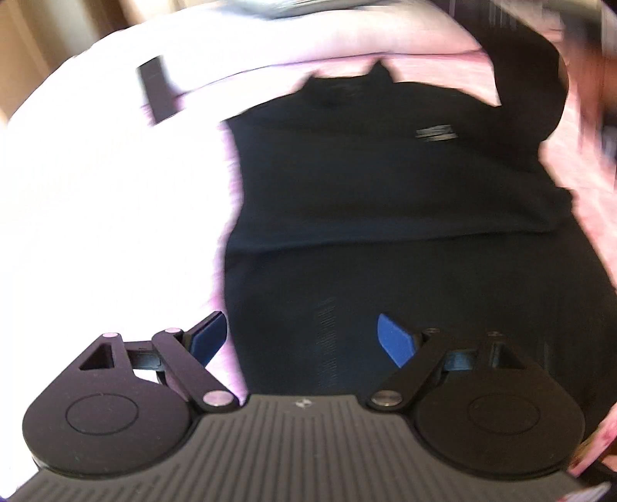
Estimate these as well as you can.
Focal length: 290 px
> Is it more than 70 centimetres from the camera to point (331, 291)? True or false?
false
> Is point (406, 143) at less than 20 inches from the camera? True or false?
true
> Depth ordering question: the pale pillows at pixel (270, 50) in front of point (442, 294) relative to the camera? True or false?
false
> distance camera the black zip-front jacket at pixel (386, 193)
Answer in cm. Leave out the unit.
33.4
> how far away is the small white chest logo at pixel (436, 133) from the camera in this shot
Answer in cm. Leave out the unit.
37.6
